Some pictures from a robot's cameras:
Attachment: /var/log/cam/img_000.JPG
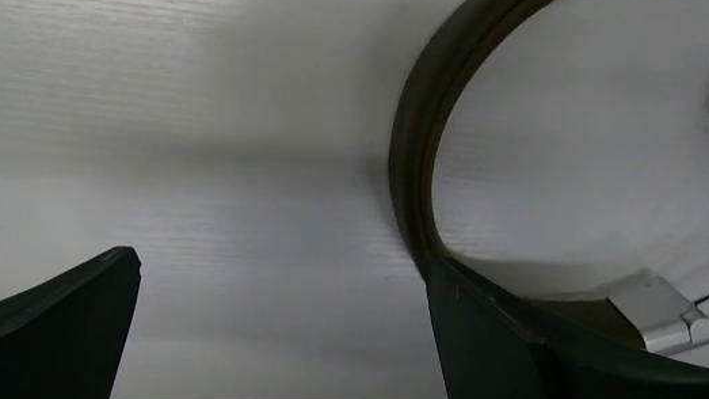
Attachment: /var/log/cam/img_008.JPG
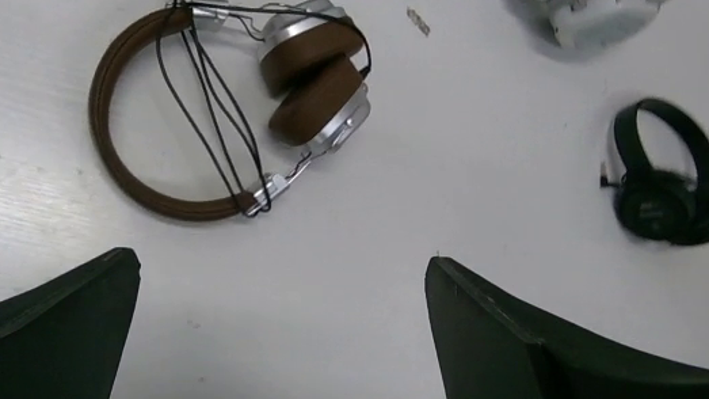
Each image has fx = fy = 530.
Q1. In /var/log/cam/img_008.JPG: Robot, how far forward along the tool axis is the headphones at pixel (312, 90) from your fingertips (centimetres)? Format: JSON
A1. {"value_cm": 21.0}

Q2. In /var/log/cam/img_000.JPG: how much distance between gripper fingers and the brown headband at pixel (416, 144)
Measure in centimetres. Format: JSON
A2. {"value_cm": 6.4}

